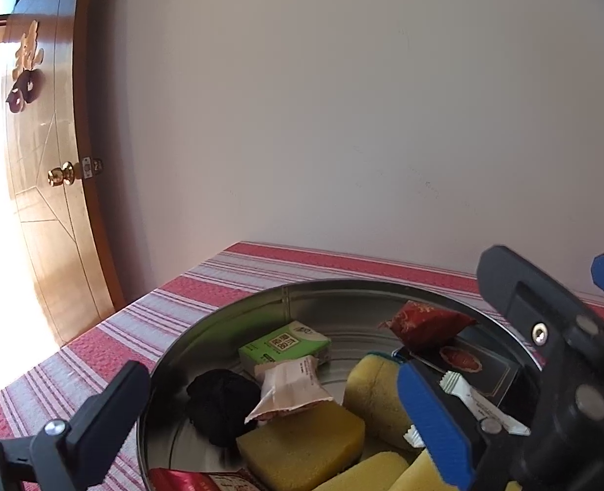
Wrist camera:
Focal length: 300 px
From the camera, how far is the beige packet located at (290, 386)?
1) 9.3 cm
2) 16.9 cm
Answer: 2
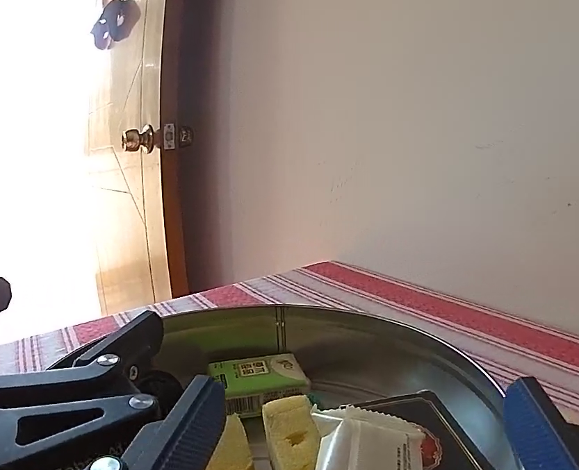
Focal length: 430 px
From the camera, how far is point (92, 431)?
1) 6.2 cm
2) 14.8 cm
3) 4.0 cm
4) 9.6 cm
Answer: 4
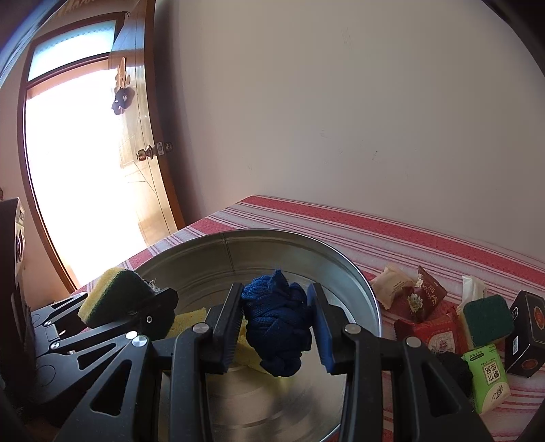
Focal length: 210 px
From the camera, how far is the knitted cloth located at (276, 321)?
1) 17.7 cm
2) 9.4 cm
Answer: 2
